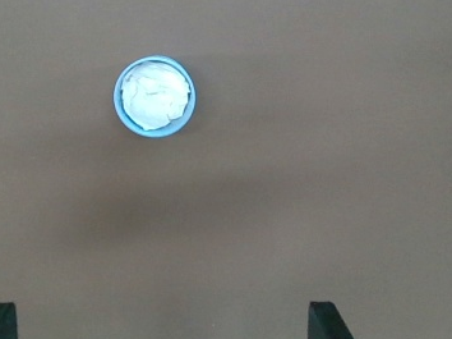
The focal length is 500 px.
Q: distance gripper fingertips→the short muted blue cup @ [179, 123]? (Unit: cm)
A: 35.2 centimetres
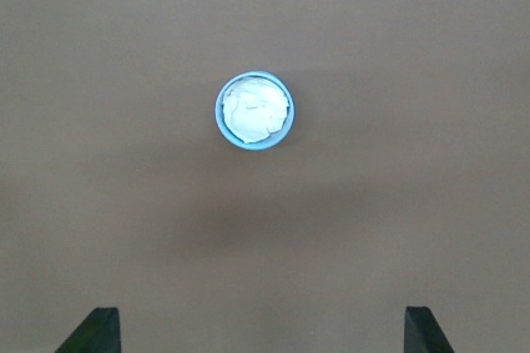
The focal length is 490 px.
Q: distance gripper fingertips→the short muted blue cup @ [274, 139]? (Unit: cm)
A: 34.1 centimetres
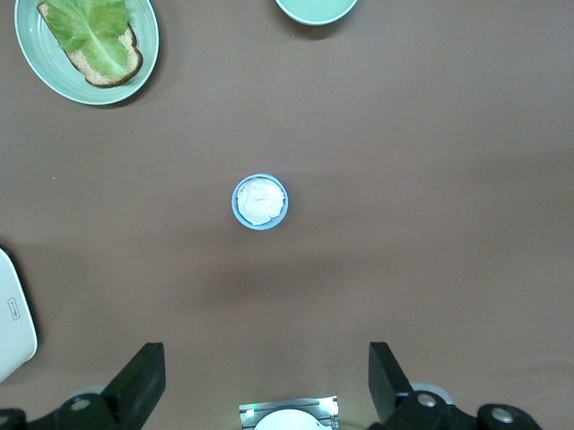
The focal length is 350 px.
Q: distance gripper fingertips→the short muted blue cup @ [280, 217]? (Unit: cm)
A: 34.7 centimetres
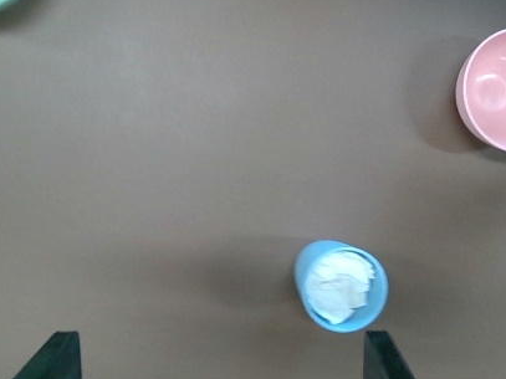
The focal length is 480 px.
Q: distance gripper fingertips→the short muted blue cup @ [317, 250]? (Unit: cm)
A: 33.5 centimetres
